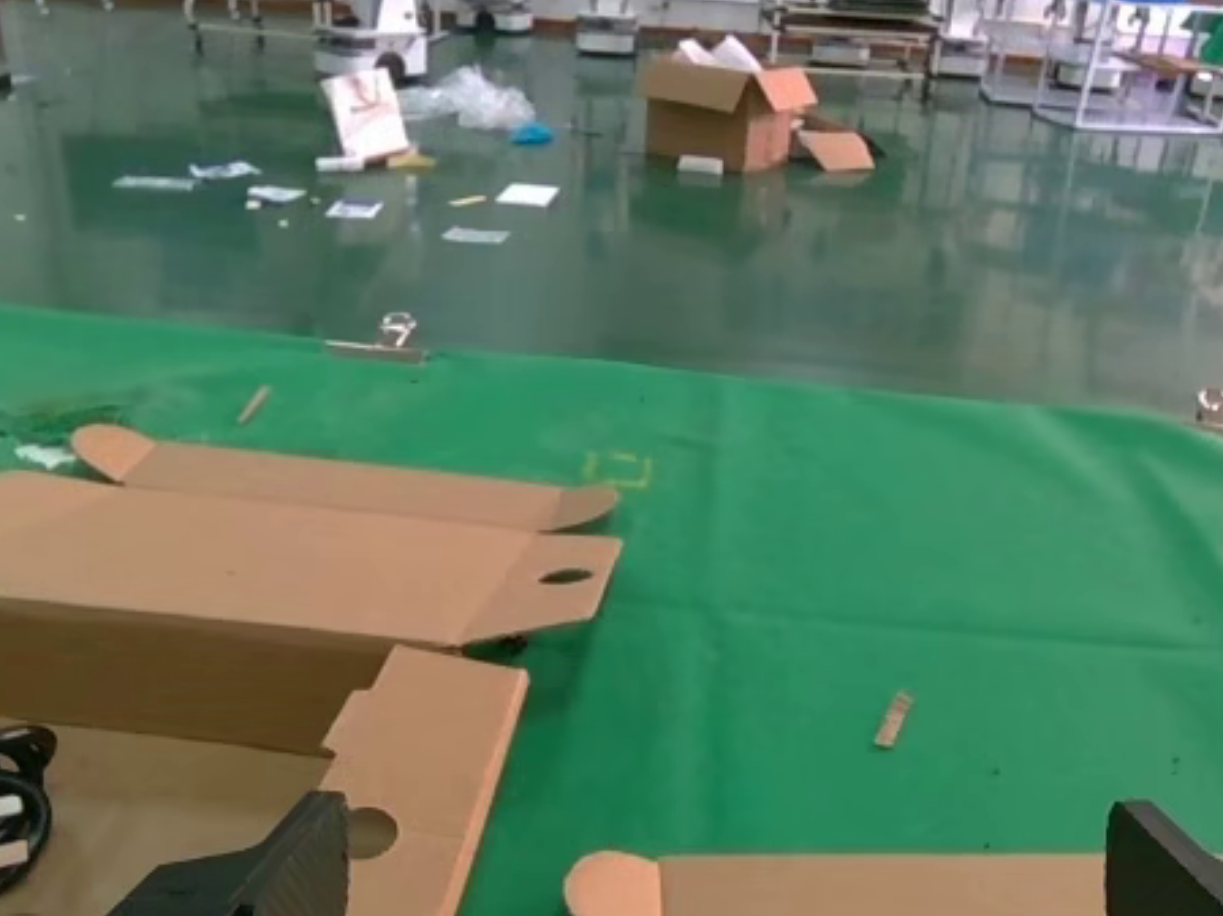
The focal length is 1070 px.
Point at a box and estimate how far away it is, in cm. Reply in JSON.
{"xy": [721, 115], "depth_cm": 401.2}
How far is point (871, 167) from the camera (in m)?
4.26
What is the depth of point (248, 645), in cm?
39.9
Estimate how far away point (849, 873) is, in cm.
37.3
